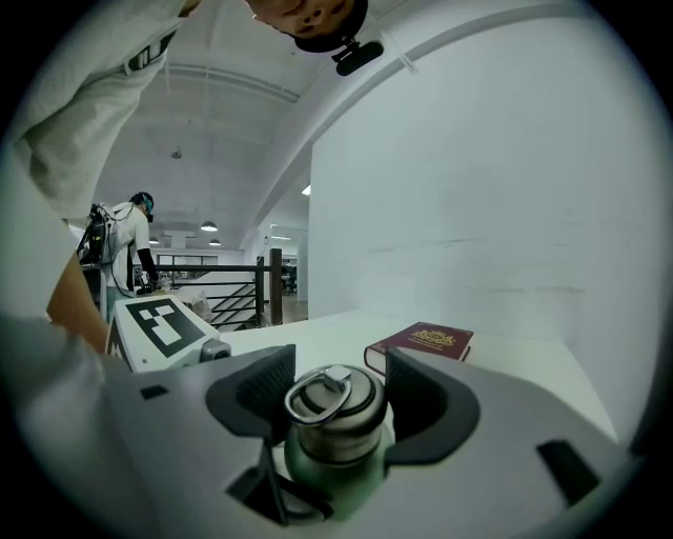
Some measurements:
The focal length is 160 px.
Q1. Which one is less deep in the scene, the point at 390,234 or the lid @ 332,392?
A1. The lid @ 332,392

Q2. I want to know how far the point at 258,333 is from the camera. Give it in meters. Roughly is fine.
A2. 0.46 meters

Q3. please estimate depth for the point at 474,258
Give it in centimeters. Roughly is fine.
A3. 40 centimeters

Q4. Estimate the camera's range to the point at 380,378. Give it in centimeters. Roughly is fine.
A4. 26 centimeters

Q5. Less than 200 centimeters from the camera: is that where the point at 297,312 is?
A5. No

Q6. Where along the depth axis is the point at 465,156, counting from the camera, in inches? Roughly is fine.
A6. 15 inches

